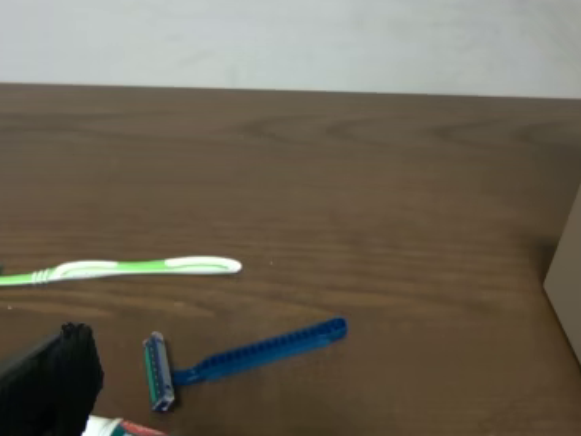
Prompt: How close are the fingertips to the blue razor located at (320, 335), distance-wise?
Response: ~8.6 in

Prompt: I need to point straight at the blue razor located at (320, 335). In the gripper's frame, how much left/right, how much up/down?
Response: 0.2 in to the left / 6.0 in down

